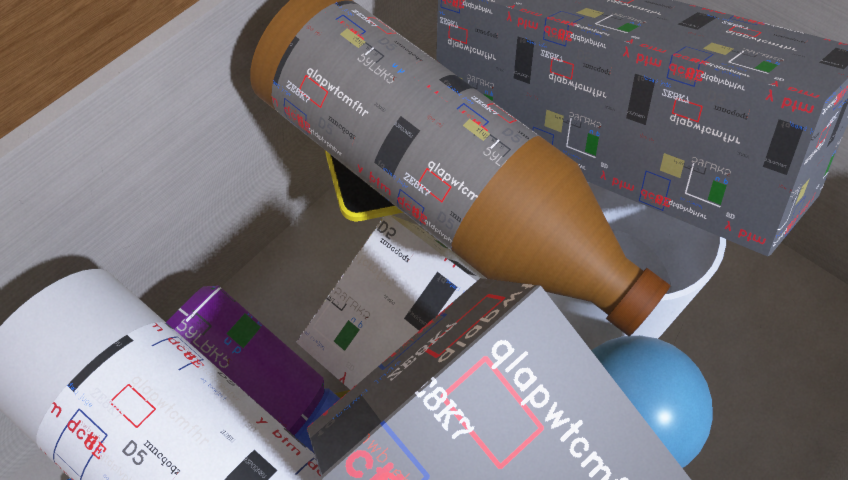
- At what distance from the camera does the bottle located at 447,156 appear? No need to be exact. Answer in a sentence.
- In this image, the depth of the bottle located at 447,156 is roughly 329 millimeters.
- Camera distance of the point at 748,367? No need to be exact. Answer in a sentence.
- In camera coordinates, the point at 748,367 has a depth of 501 millimeters.
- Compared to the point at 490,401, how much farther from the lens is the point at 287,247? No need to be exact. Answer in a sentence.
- The difference in camera distance, the point at 287,247 minus the point at 490,401, is 290 millimeters.
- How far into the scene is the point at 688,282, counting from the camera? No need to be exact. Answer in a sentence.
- The image puts the point at 688,282 at a depth of 419 millimeters.
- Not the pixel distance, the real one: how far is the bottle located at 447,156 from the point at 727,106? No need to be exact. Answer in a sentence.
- The actual distance between the bottle located at 447,156 and the point at 727,106 is close to 120 millimeters.
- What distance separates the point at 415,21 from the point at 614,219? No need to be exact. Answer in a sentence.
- The actual distance between the point at 415,21 and the point at 614,219 is close to 196 millimeters.
